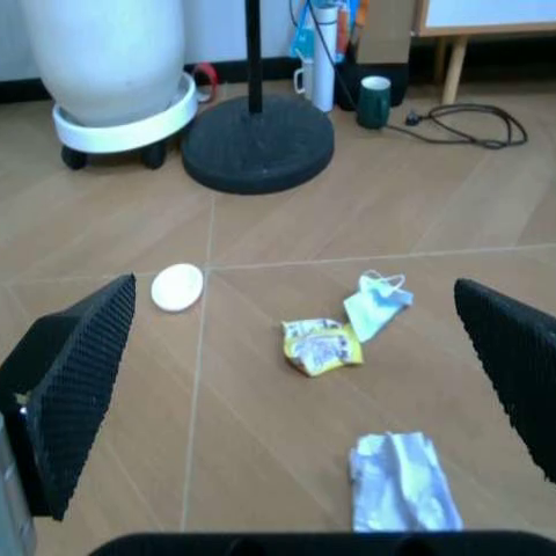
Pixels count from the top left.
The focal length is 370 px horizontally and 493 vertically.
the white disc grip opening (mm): 97
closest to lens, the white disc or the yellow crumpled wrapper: yellow crumpled wrapper
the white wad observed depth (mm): 370
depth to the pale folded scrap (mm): 600
